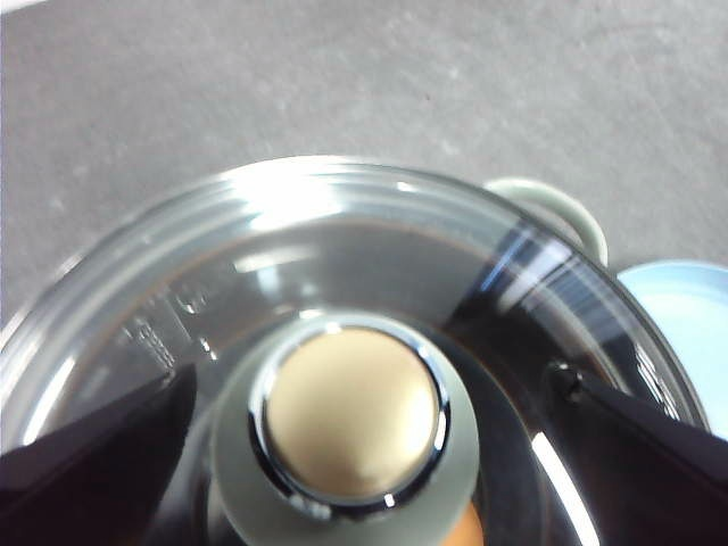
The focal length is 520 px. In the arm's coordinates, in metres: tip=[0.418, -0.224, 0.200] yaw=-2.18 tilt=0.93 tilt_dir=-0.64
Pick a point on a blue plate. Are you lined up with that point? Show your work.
Blue plate: at (684, 295)
Where the gripper would land if lowered vertically: (372, 378)
Offset right in the image ~ 0.218 m
Offset up in the image ~ 0.129 m
Image right, in the arm's axes = (cos(yaw), sin(yaw)) = (cos(-2.18), sin(-2.18)) = (-0.572, -0.820)
Image up, in the arm's axes = (-sin(yaw), cos(yaw)) = (0.820, -0.572)
Move = offset right * image right + offset up * image up = 0.218 * (-0.572, -0.820) + 0.129 * (0.820, -0.572) = (-0.019, -0.253) m
Goal = tip + move = (0.418, -0.224) + (-0.019, -0.253) = (0.399, -0.477) m
Distance to move = sqrt((-0.019)**2 + (-0.253)**2) = 0.254 m
Lined up (within 0.02 m)? 0.254 >= 0.02, so no
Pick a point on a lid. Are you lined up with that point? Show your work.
Lid: at (142, 397)
Where the gripper would land if lowered vertically: (372, 378)
Offset right in the image ~ -0.049 m
Offset up in the image ~ -0.012 m
Image right, in the arm's axes = (cos(yaw), sin(yaw)) = (cos(-2.18), sin(-2.18)) = (-0.572, -0.820)
Image up, in the arm's axes = (-sin(yaw), cos(yaw)) = (0.820, -0.572)
Move = offset right * image right + offset up * image up = -0.049 * (-0.572, -0.820) + (-0.012) * (0.820, -0.572) = (0.018, 0.047) m
Goal = tip + move = (0.418, -0.224) + (0.018, 0.047) = (0.436, -0.177) m
Distance to move = sqrt(0.018**2 + 0.047**2) = 0.050 m
Lined up (within 0.02 m)? 0.050 >= 0.02, so no
